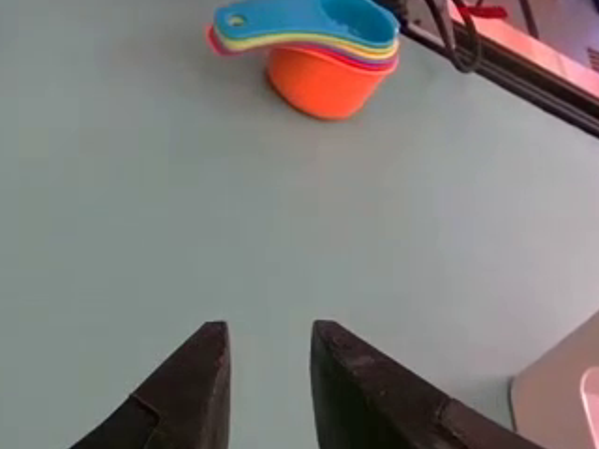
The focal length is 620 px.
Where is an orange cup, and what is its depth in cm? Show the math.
Position in the image: (326, 86)
Edges: (270, 78), (372, 90)
Size in the image = sqrt((372 - 270)^2 + (90 - 78)^2) = 103 px
True size: about 7.1 cm
Distance = focal length * true size / size in the image = 620 * 7.1 / 103 = 42.7 cm
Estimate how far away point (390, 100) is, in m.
0.495
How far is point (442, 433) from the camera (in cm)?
6.7
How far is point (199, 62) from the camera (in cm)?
42.6
